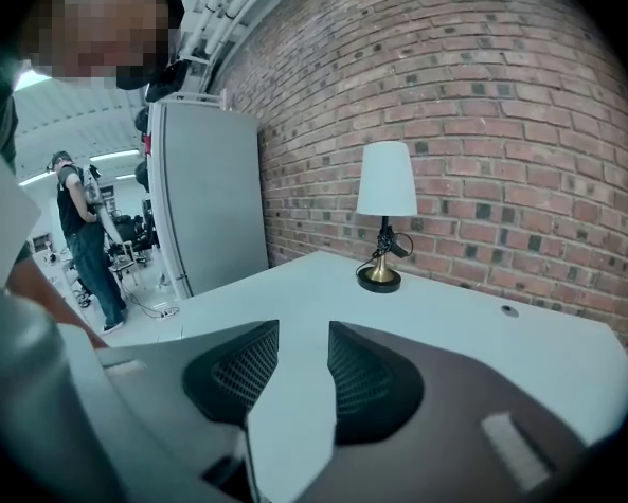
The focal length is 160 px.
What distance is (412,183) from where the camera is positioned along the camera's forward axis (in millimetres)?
324

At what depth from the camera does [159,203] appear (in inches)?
18.88

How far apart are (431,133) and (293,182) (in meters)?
0.605

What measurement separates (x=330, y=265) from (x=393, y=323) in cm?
32.7

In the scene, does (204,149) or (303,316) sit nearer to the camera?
(303,316)

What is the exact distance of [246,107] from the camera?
83.7cm

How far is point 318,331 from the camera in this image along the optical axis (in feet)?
0.983

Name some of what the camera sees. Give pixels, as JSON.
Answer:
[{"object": "person", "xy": [79, 237]}]

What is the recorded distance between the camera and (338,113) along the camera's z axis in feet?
1.605

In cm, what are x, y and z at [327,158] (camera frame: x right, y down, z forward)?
(5.9, -37.5, 58.7)

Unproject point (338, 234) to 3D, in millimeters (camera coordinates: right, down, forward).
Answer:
(102, -70, 662)

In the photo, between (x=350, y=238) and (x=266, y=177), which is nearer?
(x=350, y=238)

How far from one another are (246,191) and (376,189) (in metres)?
0.698

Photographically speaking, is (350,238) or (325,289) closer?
(325,289)

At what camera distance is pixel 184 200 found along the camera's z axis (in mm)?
563

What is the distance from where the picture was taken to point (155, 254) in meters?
1.454

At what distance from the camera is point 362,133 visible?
18.31 inches

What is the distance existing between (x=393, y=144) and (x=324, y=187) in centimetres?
37.2
